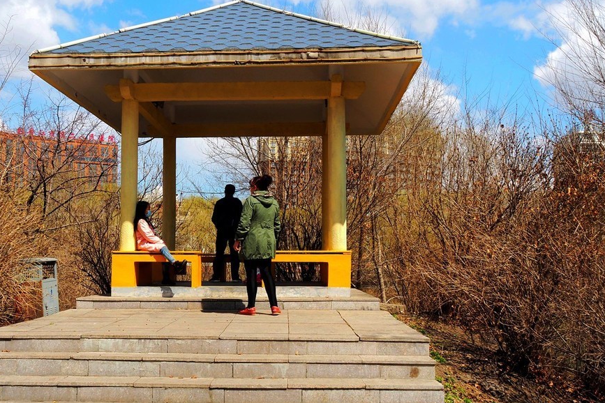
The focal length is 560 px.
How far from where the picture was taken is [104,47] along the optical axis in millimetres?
7851

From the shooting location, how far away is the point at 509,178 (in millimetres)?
10908

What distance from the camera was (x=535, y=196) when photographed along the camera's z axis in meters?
10.2

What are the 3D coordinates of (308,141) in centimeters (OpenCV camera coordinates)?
(14, -167, 1581)

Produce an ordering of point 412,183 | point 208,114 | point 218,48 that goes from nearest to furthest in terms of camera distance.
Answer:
point 218,48 < point 208,114 < point 412,183

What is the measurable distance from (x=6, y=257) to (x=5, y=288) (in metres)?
0.44

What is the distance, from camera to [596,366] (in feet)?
21.6

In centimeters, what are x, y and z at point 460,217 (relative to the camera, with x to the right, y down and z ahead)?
(301, 32, 1092)

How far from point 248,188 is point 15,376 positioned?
1292 centimetres

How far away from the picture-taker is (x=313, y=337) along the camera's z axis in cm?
558

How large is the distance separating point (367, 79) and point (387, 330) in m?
4.27

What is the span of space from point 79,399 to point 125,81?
4923 mm

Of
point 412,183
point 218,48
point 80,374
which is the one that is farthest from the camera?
point 412,183

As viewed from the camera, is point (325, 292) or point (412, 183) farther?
point (412, 183)

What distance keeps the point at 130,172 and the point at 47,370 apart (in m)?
3.84

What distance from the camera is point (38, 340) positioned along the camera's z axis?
18.1 feet

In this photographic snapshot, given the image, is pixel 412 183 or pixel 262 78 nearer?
pixel 262 78

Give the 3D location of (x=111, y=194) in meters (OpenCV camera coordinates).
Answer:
(-5.43, -0.21, 15.67)

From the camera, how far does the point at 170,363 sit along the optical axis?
5.22 m

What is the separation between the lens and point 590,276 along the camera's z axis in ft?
22.8

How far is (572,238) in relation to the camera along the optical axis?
25.7ft

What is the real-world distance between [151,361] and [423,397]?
99.4 inches
